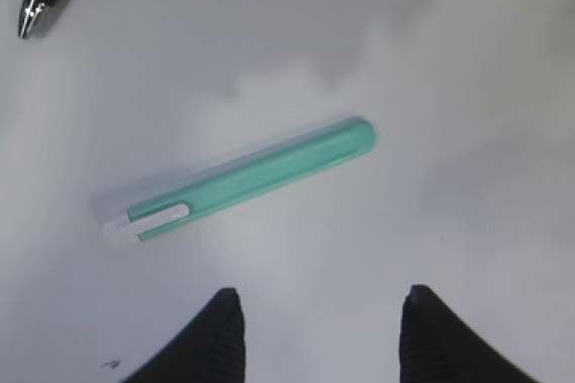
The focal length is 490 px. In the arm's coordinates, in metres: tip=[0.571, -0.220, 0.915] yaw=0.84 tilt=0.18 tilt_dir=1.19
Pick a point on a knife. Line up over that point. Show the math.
Knife: at (244, 179)
Going straight down, the gripper lands at: (272, 165)
Error right in the image ≈ -0.013 m
Error up in the image ≈ -0.006 m
Image right, in the arm's axes = (cos(yaw), sin(yaw)) = (cos(0.84), sin(0.84)) = (0.667, 0.745)
Image up, in the arm's axes = (-sin(yaw), cos(yaw)) = (-0.745, 0.667)
Move = error right · image right + error up · image up = -0.013 · (0.667, 0.745) + (-0.006) · (-0.745, 0.667) = (-0.004, -0.014) m
Target = tip + move = (0.571, -0.220) + (-0.004, -0.014) = (0.567, -0.234) m
Length of the move = √((-0.004)² + (-0.014)²) = 0.015 m
Lined up already (within 0.02 m)? 0.015 < 0.02, so yes
